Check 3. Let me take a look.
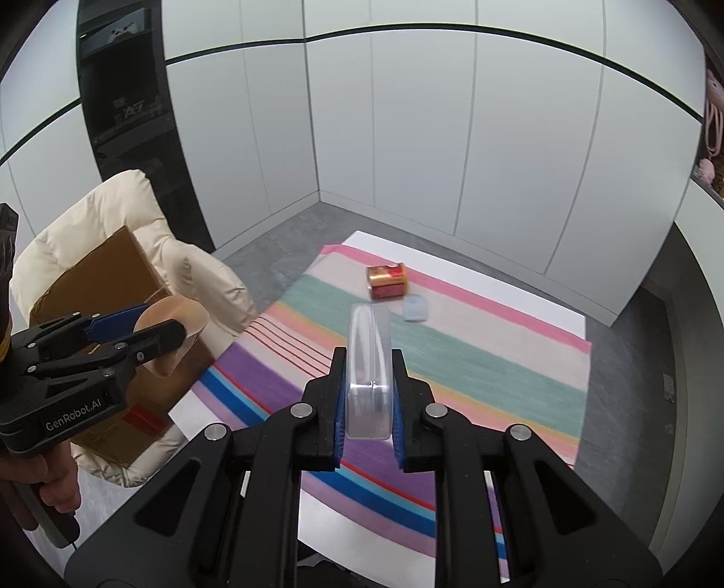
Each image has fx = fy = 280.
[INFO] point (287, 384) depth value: 36.5 centimetres
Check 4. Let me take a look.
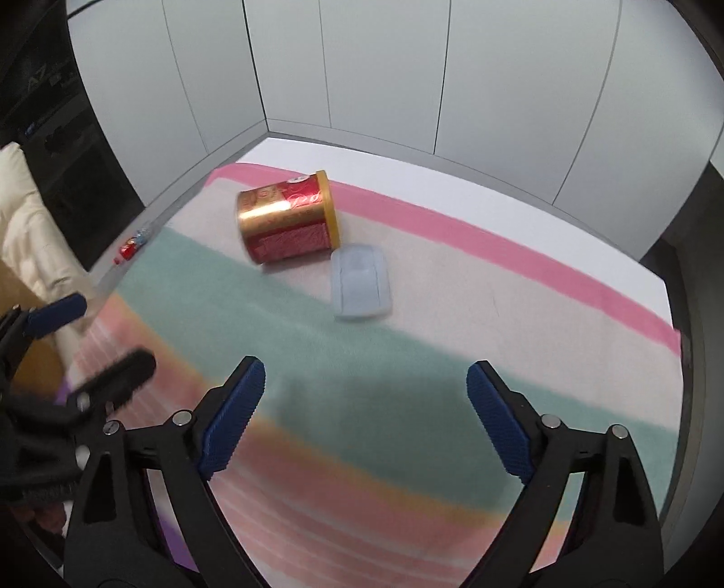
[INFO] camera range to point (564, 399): 13.5 centimetres
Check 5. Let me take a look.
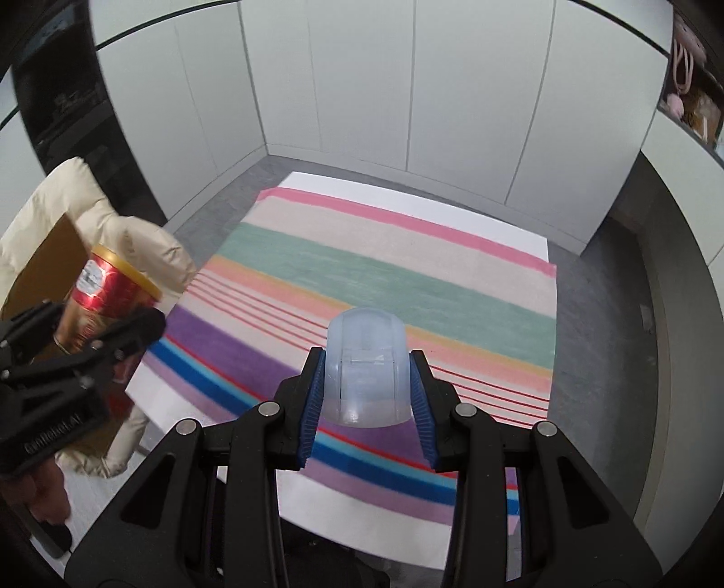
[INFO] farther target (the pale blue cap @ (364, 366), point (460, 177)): Point (460, 177)
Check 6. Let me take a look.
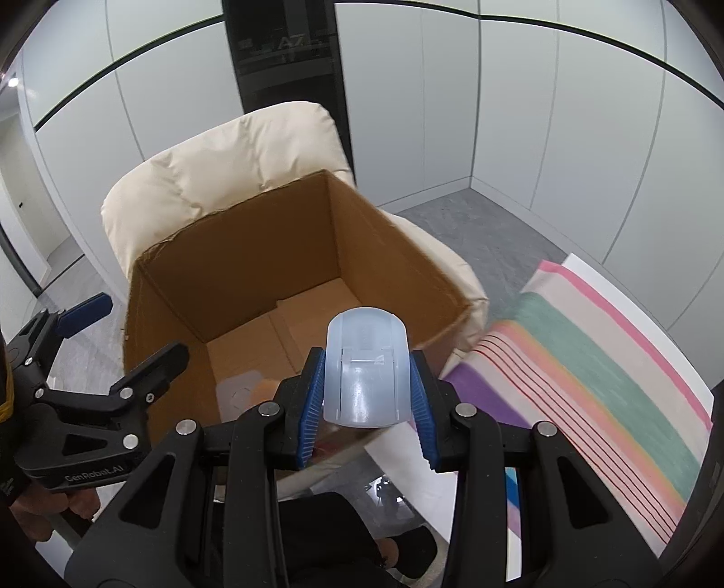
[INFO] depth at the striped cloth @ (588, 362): 30.7 centimetres
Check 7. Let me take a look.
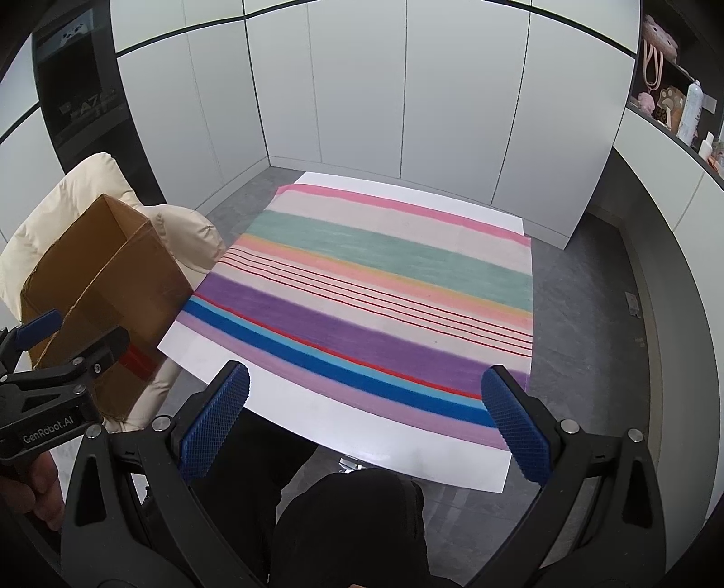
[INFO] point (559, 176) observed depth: 89.0 centimetres
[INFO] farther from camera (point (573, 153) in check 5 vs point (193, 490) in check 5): Point (573, 153) in check 5
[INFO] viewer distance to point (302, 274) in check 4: 19.1 centimetres
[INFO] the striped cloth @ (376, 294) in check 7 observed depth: 42.0 centimetres
